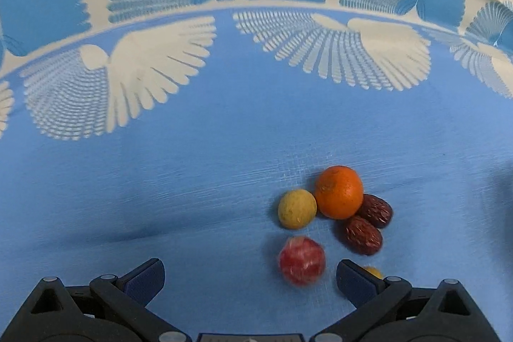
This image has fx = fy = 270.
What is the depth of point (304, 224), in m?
0.180
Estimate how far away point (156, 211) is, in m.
0.194
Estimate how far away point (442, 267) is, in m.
0.172
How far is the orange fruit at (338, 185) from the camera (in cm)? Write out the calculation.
Physical size ≈ 3.7 cm
Edges: (338, 165), (338, 219)
Size in pixels = 219 - 165 = 54 px
Distance from the camera = focal length · physical size / size in pixels = 270 · 3.7 / 54 = 18.5 cm
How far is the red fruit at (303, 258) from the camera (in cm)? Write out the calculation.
Physical size ≈ 3.0 cm
Edges: (290, 282), (314, 241)
Size in pixels = √((314 - 290)² + (282 - 241)²) = 48 px
Distance from the camera = focal length · physical size / size in pixels = 270 · 3.0 / 48 = 16.9 cm
